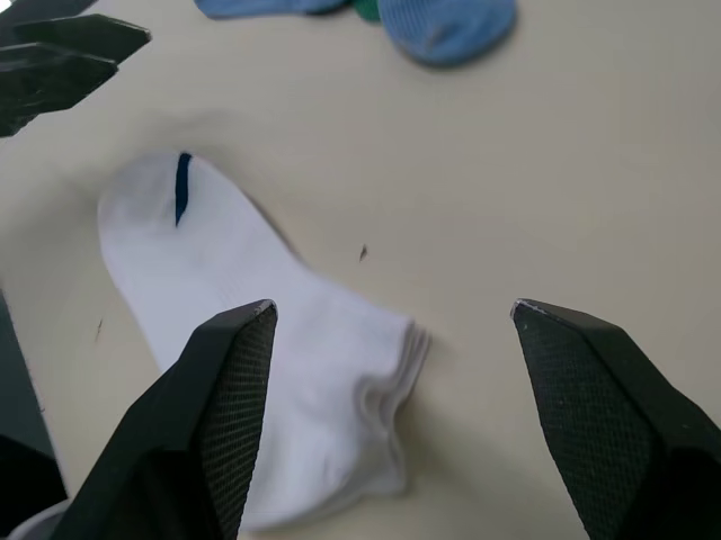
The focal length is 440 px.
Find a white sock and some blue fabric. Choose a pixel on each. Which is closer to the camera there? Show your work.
White sock: at (349, 357), depth: about 16.6 cm
Blue fabric: at (442, 33), depth: about 24.7 cm
Compare the depths: 16.6 < 24.7
Closer: white sock
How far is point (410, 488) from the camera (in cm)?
14.0
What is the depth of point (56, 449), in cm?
21.0
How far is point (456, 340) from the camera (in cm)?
15.9
